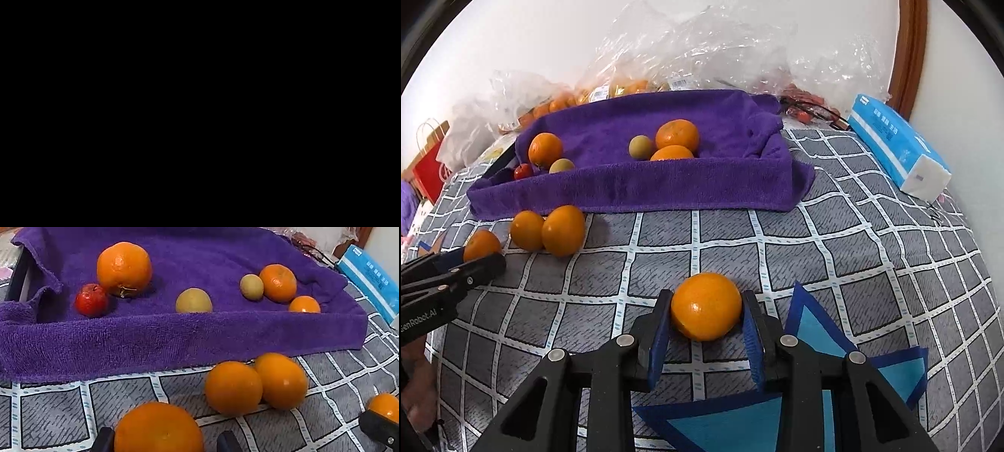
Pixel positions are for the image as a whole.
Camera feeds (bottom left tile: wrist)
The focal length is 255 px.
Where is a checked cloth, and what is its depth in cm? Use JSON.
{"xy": [47, 415], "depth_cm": 12.3}
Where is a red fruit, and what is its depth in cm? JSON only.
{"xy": [91, 299], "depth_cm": 16.2}
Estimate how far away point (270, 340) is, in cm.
16.8
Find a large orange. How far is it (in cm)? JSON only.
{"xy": [159, 446], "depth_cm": 9.8}
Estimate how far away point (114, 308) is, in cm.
18.3
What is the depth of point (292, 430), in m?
0.144
